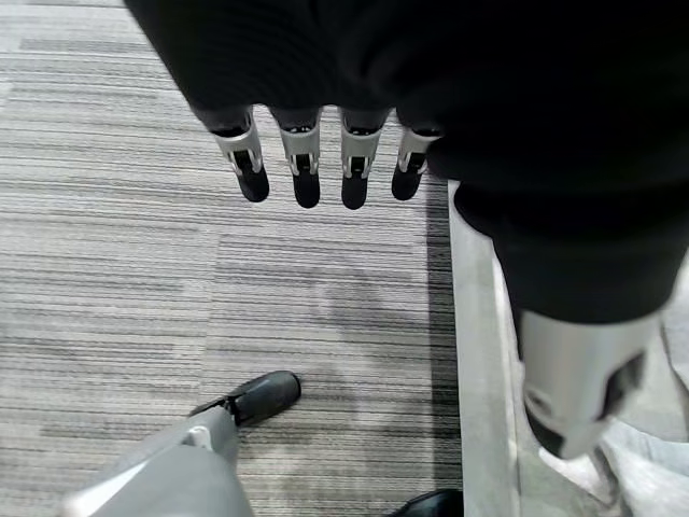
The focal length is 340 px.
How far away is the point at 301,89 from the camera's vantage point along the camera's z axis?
7.3 cm

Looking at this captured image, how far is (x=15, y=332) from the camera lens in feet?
1.941

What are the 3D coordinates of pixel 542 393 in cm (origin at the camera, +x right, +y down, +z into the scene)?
(4.6, 2.8, 8.2)

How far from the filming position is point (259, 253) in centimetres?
63.3

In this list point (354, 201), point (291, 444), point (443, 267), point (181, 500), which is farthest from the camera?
point (443, 267)

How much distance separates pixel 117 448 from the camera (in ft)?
1.804

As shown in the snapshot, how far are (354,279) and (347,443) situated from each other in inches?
11.02

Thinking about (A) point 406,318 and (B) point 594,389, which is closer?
(B) point 594,389

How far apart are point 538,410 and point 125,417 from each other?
0.665 metres

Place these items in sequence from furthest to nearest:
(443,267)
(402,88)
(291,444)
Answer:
1. (443,267)
2. (291,444)
3. (402,88)

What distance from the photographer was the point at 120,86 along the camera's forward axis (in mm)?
712

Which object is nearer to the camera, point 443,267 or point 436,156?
point 436,156

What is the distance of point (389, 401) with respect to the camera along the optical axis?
578 millimetres

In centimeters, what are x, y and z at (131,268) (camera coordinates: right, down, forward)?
(-40.2, -2.0, 62.0)

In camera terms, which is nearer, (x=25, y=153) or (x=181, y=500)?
(x=181, y=500)

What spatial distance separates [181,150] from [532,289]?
76.6cm

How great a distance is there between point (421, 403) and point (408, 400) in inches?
0.89

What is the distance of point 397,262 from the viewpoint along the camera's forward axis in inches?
25.06

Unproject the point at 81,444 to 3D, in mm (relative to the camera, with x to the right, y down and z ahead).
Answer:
(-440, 269, 551)

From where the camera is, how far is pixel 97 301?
606 mm

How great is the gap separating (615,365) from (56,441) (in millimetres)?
763

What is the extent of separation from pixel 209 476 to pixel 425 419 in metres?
0.400

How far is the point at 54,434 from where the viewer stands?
55.4cm
